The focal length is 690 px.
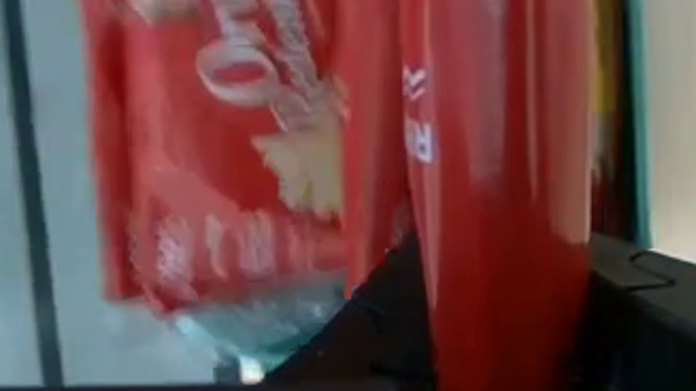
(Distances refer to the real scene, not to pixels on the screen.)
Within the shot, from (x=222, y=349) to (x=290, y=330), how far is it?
2.0 centimetres

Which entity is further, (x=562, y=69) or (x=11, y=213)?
(x=11, y=213)

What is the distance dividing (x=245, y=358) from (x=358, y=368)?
5.47 inches

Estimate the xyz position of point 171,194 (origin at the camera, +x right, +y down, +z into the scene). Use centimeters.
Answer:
(-4.5, -0.1, 18.1)

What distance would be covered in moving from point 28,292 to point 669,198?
5.900ft

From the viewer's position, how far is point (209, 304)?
186 mm

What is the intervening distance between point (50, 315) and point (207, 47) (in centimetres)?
172.7

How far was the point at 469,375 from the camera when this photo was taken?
6.4 cm

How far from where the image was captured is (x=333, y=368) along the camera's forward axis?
0.064 meters

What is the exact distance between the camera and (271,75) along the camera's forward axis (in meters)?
0.174

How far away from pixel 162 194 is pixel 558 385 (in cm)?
13.6

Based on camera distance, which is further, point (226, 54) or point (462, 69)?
point (226, 54)

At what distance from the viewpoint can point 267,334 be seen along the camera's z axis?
191 millimetres

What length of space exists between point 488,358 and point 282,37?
0.126m

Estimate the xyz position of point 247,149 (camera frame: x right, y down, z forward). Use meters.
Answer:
(-0.025, -0.012, 0.177)

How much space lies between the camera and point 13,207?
176.3cm

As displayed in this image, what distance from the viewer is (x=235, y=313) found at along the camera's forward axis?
7.40 inches

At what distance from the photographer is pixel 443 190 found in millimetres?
60

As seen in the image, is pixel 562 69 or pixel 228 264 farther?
pixel 228 264

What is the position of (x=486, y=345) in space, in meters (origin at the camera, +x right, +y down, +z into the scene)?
(0.013, 0.013, 0.063)

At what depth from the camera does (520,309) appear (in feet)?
0.203

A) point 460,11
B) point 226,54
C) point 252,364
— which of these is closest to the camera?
point 460,11

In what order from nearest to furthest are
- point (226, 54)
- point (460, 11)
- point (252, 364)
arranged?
point (460, 11) < point (226, 54) < point (252, 364)
